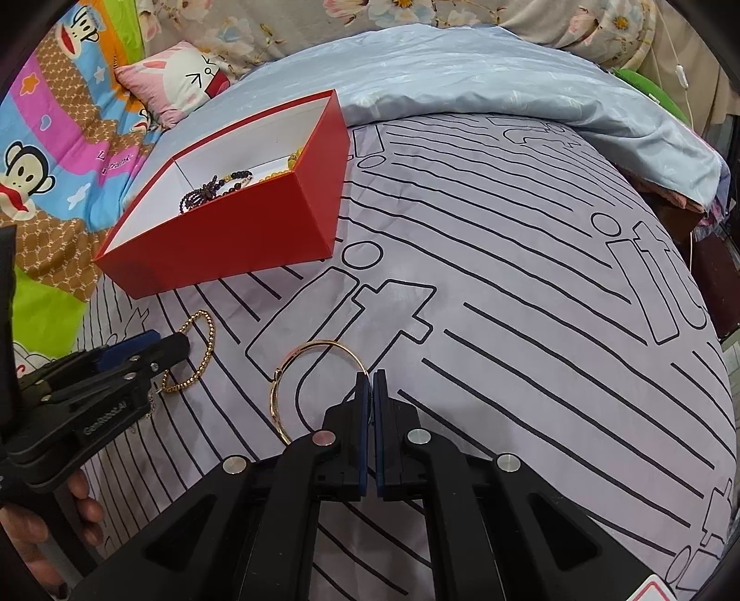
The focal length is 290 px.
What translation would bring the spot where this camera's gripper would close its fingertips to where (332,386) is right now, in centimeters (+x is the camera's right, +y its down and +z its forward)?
(-2.0, 0.0, 0.7)

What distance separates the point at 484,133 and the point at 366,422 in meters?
0.280

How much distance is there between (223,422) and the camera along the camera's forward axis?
13.7cm

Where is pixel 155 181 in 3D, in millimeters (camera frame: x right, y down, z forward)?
(-255, -153, 240)

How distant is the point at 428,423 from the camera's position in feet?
0.385

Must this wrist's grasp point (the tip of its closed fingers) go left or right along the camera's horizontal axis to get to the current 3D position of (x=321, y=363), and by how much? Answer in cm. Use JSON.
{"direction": "left", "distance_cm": 2.7}

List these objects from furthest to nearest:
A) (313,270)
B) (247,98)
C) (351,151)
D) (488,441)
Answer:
(247,98) > (351,151) > (313,270) > (488,441)

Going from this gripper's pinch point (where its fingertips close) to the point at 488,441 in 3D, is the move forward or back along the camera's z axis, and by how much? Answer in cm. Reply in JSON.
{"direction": "back", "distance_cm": 2.3}

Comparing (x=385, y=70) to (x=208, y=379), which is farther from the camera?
(x=385, y=70)

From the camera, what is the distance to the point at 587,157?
195mm

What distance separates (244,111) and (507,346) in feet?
1.674

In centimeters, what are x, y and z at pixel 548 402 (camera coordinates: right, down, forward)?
(8.0, 4.1, 10.7)

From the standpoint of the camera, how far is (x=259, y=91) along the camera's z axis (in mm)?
448

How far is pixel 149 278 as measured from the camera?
19.1 centimetres

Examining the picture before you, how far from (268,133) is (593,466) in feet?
1.250

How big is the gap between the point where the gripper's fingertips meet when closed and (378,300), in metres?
0.050

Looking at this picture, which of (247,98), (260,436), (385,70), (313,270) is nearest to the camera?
(260,436)

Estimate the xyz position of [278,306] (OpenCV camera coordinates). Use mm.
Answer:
(-57, -3, 168)

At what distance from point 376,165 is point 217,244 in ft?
0.489

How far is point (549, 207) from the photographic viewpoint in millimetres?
163

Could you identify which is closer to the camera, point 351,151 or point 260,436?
point 260,436

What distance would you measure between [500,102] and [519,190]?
0.169 m

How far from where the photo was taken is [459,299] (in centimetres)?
14.5

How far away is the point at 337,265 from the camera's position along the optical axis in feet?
0.573

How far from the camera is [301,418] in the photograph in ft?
0.431

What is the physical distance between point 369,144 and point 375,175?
0.068 m

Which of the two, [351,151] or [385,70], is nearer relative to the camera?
[351,151]
